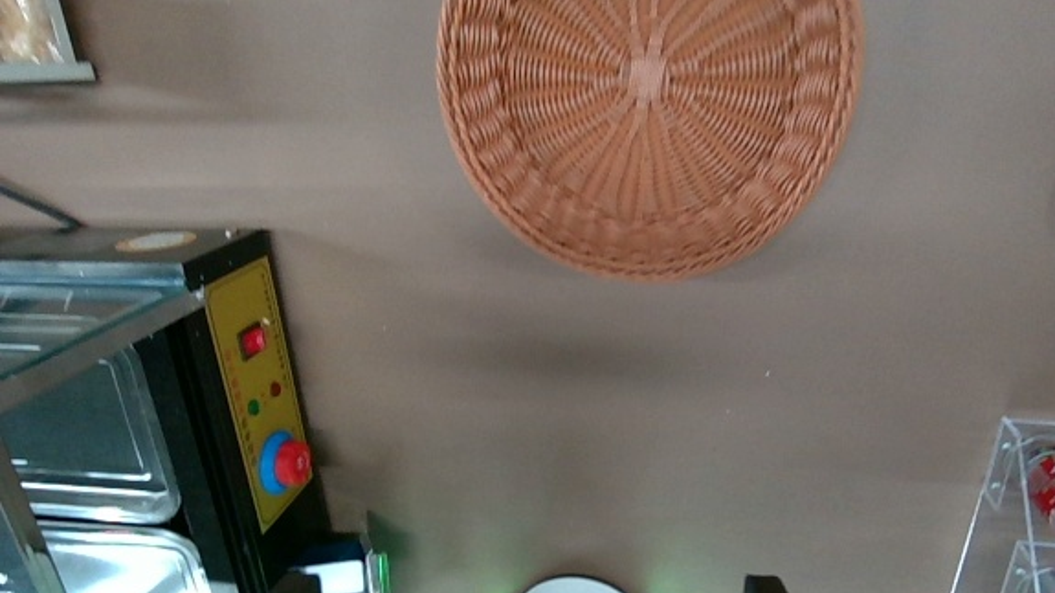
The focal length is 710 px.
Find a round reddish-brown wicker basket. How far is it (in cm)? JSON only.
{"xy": [650, 65], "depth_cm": 52.7}
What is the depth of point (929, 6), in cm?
50.0
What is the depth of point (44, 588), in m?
0.450
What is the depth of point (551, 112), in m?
0.549
